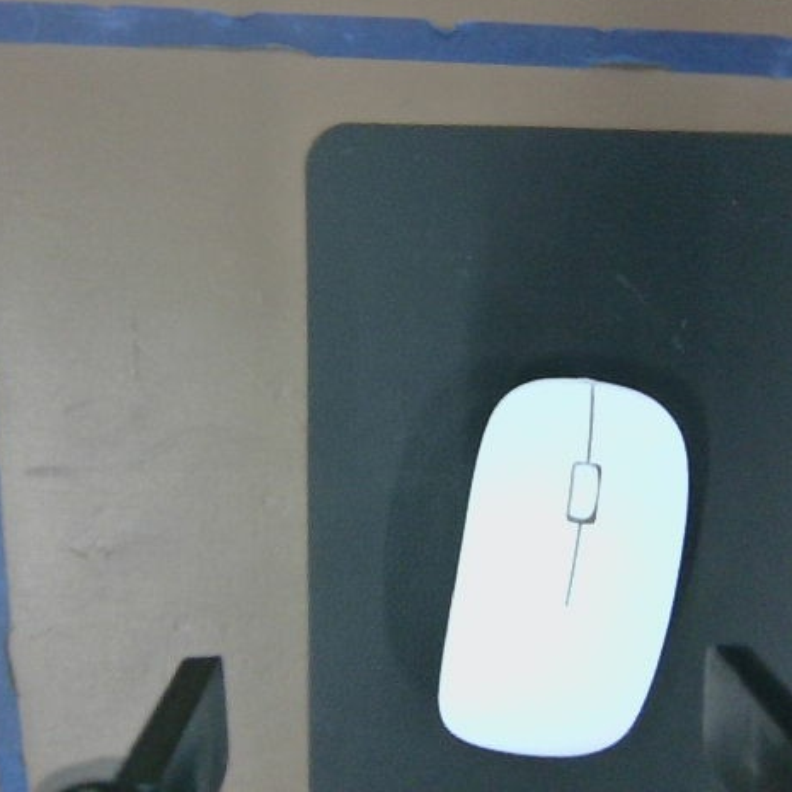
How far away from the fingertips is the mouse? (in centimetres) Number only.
5.9
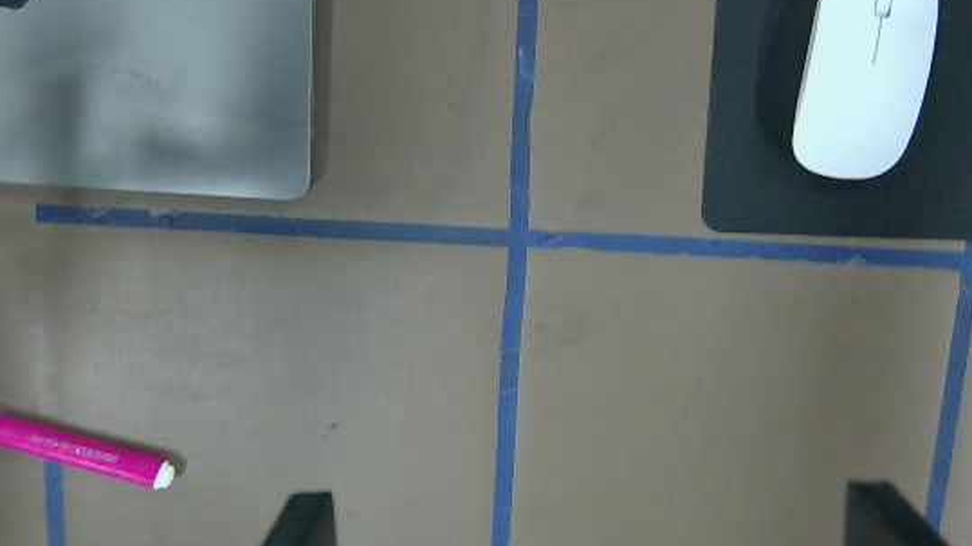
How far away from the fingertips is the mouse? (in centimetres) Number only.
31.8
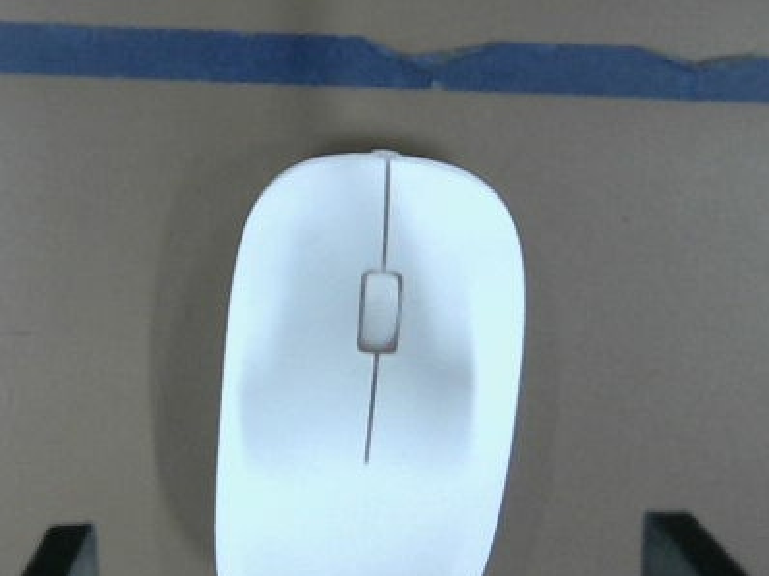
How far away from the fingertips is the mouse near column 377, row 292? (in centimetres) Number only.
4.4
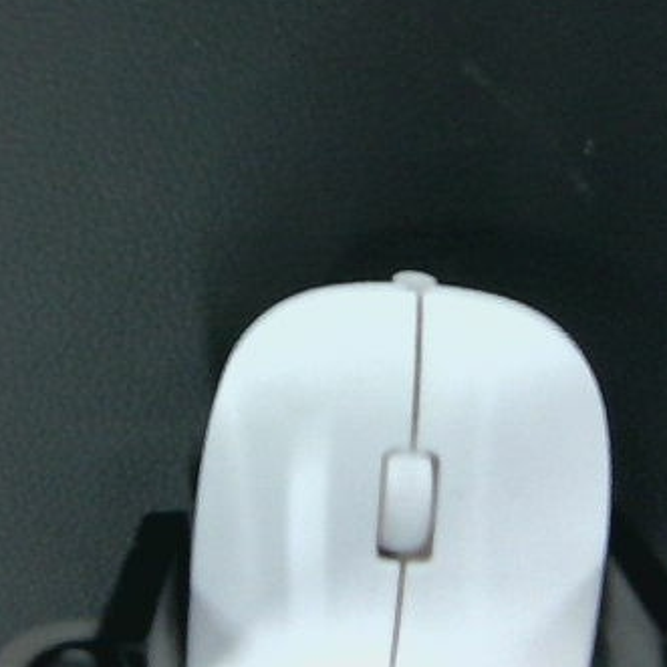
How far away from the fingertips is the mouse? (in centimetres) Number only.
3.1
